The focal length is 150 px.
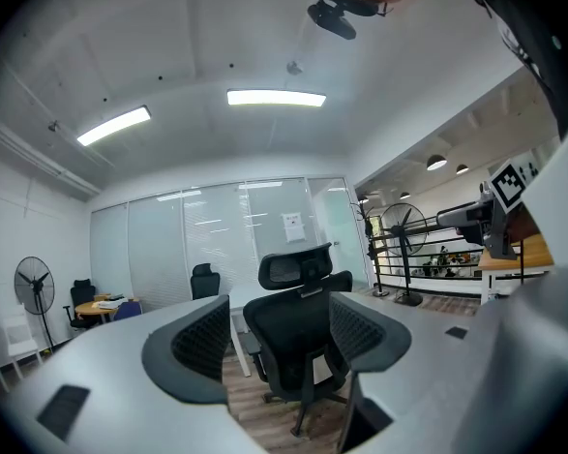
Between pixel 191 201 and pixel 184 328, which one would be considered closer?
pixel 184 328

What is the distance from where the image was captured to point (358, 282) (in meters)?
2.72

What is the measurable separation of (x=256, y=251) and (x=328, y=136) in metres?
2.83

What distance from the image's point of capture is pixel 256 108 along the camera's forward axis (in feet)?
6.74

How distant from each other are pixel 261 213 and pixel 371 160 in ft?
7.33

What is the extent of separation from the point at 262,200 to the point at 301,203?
678mm

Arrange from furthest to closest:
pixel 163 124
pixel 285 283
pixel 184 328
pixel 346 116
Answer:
pixel 346 116 > pixel 163 124 > pixel 285 283 > pixel 184 328

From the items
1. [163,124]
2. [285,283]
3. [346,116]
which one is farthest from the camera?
[346,116]

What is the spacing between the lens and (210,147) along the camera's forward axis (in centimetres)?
225.2

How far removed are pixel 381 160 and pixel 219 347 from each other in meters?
2.94

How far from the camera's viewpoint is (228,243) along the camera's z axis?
209.3 cm

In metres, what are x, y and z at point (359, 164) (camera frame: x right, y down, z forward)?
(1.535, -1.278, 2.623)

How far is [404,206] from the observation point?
5.664ft

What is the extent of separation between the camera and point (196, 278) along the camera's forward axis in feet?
5.74

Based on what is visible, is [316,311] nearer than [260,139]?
Yes

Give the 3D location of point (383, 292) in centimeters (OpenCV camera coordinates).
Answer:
(170.4, 113.9, 209.5)

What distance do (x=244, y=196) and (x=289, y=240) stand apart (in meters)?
1.03

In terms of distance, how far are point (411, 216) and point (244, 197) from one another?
253.3cm

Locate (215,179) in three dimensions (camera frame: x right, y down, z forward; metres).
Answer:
(-1.128, -0.776, 2.197)

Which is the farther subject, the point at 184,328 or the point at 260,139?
the point at 260,139

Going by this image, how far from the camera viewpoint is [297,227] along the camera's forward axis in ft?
7.97

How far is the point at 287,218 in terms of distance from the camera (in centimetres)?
241.1

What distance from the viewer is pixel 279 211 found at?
2.39 metres
